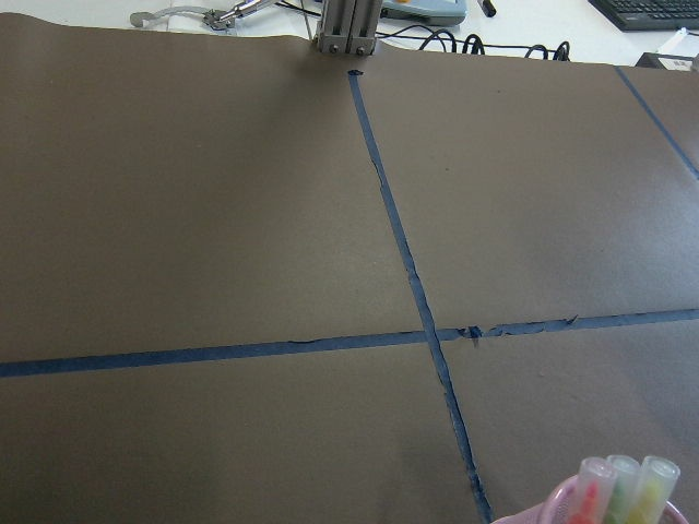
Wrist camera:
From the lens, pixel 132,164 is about 448mm away.
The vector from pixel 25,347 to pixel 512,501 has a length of 340mm.
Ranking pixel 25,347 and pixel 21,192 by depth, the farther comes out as pixel 21,192.
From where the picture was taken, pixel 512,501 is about 336mm away.
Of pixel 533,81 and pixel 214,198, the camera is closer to pixel 214,198.
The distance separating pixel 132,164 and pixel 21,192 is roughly 89mm.
